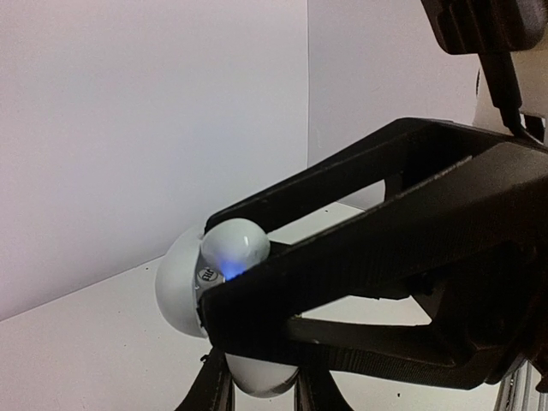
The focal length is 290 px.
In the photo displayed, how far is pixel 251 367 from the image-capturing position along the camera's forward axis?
0.226ft

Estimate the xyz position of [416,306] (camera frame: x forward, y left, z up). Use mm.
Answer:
(465, -279, -196)

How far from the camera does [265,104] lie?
2.597ft

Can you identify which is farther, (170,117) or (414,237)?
(170,117)

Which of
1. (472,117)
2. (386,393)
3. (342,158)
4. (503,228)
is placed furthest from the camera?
(472,117)

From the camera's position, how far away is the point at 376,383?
1.070 ft

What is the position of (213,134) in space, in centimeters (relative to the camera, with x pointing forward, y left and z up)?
(69.7, 12.8, 16.0)

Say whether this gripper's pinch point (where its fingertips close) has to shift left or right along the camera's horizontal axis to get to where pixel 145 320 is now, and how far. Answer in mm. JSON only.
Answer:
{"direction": "left", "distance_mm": 210}

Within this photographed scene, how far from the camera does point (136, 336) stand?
1.364 feet

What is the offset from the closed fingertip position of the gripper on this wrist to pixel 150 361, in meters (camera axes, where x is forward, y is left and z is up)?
(0.276, 0.174, -0.191)

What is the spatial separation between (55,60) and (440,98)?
0.880 meters

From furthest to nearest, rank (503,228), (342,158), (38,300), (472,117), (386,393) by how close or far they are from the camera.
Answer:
(472,117) → (38,300) → (386,393) → (342,158) → (503,228)

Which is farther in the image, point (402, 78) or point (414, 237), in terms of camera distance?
point (402, 78)

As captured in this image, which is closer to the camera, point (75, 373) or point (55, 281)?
point (75, 373)

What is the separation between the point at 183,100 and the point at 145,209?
0.848 ft

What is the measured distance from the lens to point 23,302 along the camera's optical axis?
0.438 meters

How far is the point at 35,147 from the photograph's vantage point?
41.0 cm

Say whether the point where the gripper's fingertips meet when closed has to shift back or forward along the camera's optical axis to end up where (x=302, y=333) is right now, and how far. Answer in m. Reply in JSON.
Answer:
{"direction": "back", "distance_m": 0.038}

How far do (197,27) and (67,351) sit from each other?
2.294ft

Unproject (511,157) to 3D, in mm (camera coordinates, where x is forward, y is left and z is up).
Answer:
(44, -50, 9)

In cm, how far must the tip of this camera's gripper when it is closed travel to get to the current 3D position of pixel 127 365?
39.0

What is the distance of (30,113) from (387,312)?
73.0 centimetres

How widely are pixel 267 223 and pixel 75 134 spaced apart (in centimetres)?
54.1

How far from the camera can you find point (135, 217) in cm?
60.4

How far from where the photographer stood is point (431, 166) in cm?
8.5

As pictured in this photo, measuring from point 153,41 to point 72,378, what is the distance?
63.2cm

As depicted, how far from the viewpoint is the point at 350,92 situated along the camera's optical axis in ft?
2.683
